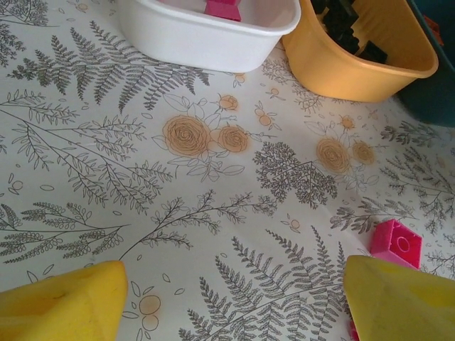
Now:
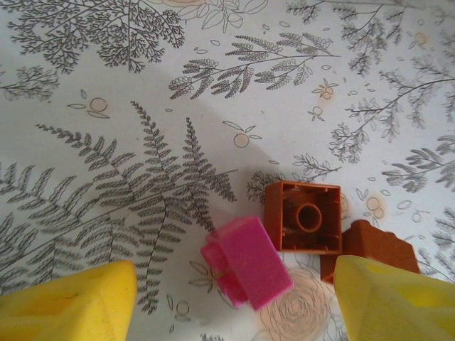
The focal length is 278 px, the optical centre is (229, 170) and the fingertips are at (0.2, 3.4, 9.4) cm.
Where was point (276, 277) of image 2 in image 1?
out of view
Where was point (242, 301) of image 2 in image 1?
out of view
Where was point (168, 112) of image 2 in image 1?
[329, 236]
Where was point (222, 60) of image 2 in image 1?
[356, 210]
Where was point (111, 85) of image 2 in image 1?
[301, 214]
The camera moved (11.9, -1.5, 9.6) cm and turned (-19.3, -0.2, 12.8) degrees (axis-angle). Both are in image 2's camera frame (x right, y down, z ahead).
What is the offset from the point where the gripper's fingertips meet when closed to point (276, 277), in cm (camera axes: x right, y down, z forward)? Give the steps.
Match in image 1: out of view, so can't triangulate
Estimated depth ~ 10.8 cm
Right of the camera = (x - centre x) * depth / focal length = (276 - 229) * 10.8 / 278 = 1.8 cm
Down from the camera = (y - centre y) * depth / focal length = (277 - 170) * 10.8 / 278 = 4.2 cm
Offset = (right, down, depth) - fingertips = (1.8, 4.2, 10.8) - (0.2, 3.4, 9.4) = (1.6, 0.8, 1.4) cm
Between the fingers? maybe
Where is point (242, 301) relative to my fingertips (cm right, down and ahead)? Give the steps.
Match in image 1: out of view, so can't triangulate
Estimated depth ~ 10.9 cm
Right of the camera = (x - centre x) * depth / focal length = (242 - 229) * 10.9 / 278 = 0.5 cm
Down from the camera = (y - centre y) * depth / focal length = (301 - 170) * 10.9 / 278 = 5.1 cm
Offset = (right, down, depth) - fingertips = (0.5, 5.1, 10.9) - (0.2, 3.4, 9.4) = (0.3, 1.7, 1.5) cm
Between the fingers? no
